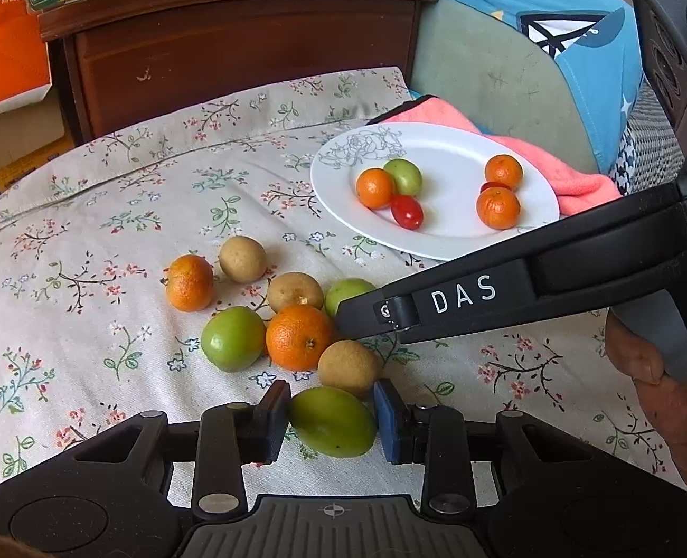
Given 20 centimetres, is the surface at (44, 58) nearer the camera than that?
Answer:
Nope.
Work out which of the surface at (502, 50) and the surface at (230, 372) is closer to the camera.
Answer:
The surface at (230, 372).
How far apart are the surface at (319, 245) and the surface at (230, 372) in real space, point to point? Give it in cm. Round it. Say it as you would aloud.
Answer:
Eleven centimetres.
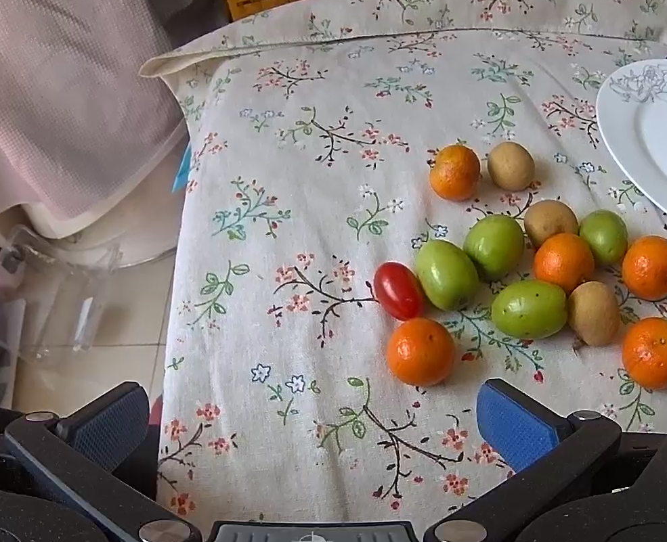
Given 10 centimetres, is the surface at (664, 408) nearer the camera than that?
Answer:
Nope.
Work out which of the surface at (254, 237) and the surface at (144, 201) is closer to the camera.
Answer:
The surface at (254, 237).
How far apart are the surface at (537, 50) and the surface at (664, 408) in real space, point to point? Give it in cm. Round it. Say it as you would aloud.
Answer:
Thirty centimetres.
